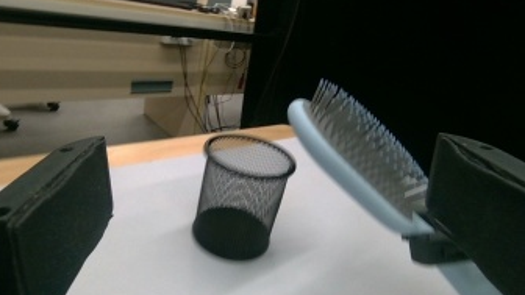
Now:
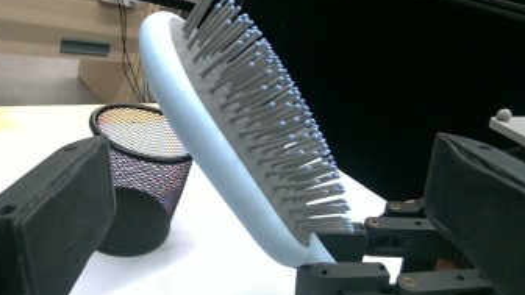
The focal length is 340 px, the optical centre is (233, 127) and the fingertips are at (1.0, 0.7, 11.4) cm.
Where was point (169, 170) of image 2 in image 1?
[270, 187]
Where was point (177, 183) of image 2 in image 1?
[276, 197]
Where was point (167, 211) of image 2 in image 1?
[267, 223]
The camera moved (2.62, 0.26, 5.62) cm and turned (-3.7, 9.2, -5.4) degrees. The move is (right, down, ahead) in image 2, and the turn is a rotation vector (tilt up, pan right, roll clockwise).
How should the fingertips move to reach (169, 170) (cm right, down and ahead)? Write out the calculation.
Match in image 1: (270, 187)
Lens distortion: small
Corrected for the turn = (270, 187) rotated by (3.7, -9.2, 5.4) degrees = (211, 165)
Parallax in x = 211 - 169 = 42 px
Pixels from centre = 211 - 233 = -22 px
Depth = (focal length · move right - pixels from centre · move ahead) / parallax = (340 · 2.62 - (-22) · 5.62) / 42 = (890.8 - (-123.64)) / 42 = 1014.44 / 42 = 24.2 cm
Right of the camera = (x - centre x) · depth / focal length = (169 - 233) · 24.2 / 340 = -4.6 cm
Down from the camera = (y - centre y) · depth / focal length = (170 - 127) · 24.2 / 340 = 3.1 cm
From the fingertips = (right, down, depth) - fingertips = (-4.6, 3.1, 24.2) - (1.0, 0.7, 11.4) = (-5.6, 2.4, 12.8) cm
Between the fingers? no
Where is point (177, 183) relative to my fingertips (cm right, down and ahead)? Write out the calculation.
Match in image 1: (276, 197)
Lens distortion: small
Corrected for the turn = (276, 197) rotated by (3.7, -9.2, 5.4) degrees = (215, 175)
Parallax in x = 215 - 177 = 38 px
Pixels from centre = 215 - 233 = -18 px
Depth = (focal length · move right - pixels from centre · move ahead) / parallax = (340 · 2.62 - (-18) · 5.62) / 38 = (890.8 - (-101.16)) / 38 = 991.96 / 38 = 26.1 cm
Right of the camera = (x - centre x) · depth / focal length = (177 - 233) · 26.1 / 340 = -4.3 cm
Down from the camera = (y - centre y) · depth / focal length = (183 - 127) · 26.1 / 340 = 4.3 cm
From the fingertips = (right, down, depth) - fingertips = (-4.3, 4.3, 26.1) - (1.0, 0.7, 11.4) = (-5.3, 3.6, 14.7) cm
Between the fingers? no
